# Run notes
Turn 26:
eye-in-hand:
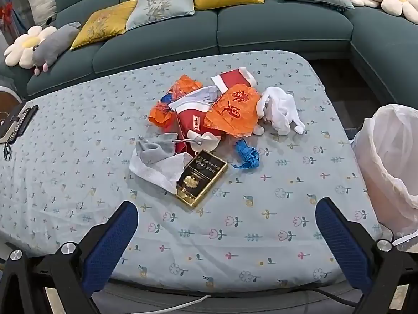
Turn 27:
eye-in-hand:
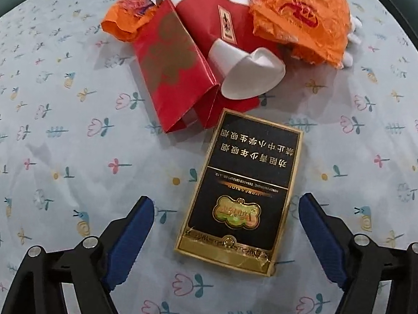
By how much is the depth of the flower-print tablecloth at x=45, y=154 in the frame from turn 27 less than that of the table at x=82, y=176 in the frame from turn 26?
0.249 meters
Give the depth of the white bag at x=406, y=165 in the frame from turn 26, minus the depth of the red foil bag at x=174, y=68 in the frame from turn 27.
0.284 meters
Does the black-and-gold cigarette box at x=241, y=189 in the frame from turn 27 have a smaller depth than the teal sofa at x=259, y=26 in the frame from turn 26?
yep
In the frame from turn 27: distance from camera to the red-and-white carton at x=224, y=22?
about 0.127 meters
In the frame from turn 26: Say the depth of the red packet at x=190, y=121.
about 0.376 meters
